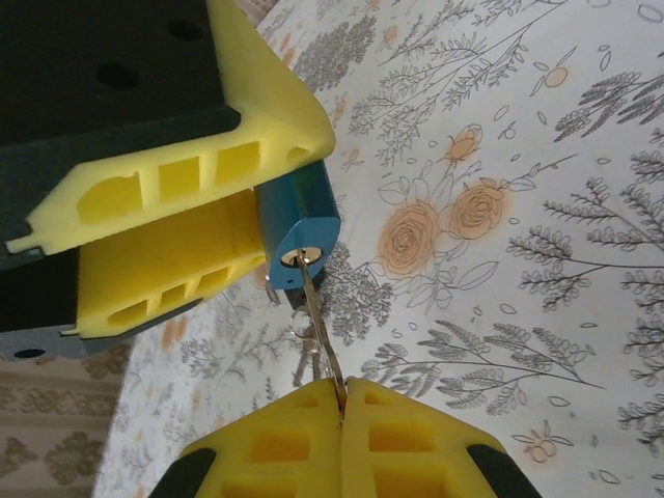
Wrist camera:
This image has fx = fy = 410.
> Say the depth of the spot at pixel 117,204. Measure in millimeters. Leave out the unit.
68
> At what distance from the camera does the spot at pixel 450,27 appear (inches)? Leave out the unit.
9.3
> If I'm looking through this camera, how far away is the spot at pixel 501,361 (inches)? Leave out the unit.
6.1
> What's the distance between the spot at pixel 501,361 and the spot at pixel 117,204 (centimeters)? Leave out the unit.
14.1
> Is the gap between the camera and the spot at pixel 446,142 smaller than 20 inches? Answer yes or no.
yes
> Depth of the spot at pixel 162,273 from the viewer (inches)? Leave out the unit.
4.0
